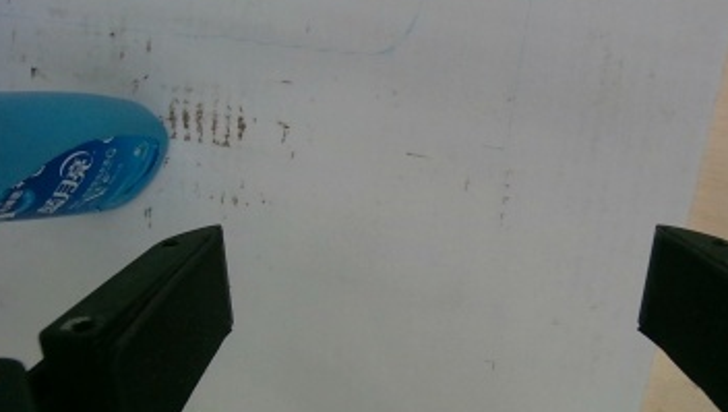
Of the surface at column 669, row 259 and the surface at column 516, row 274, the one farther from the camera is the surface at column 516, row 274.
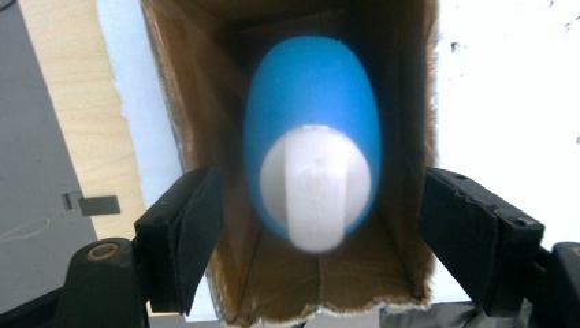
Of the surface at column 501, row 103 and the surface at column 356, row 309, the one farther from the camera is the surface at column 501, row 103.
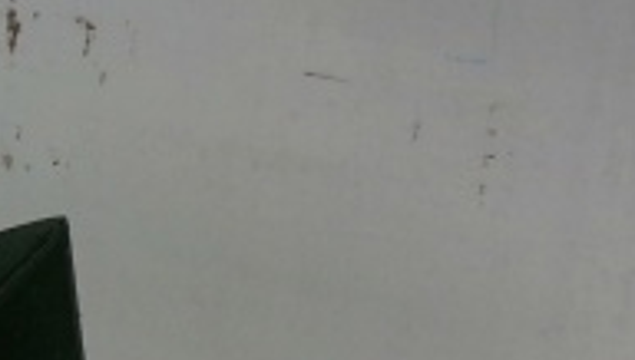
Of the surface at column 143, row 265 and the surface at column 491, row 137, the one farther from the camera is the surface at column 143, row 265.
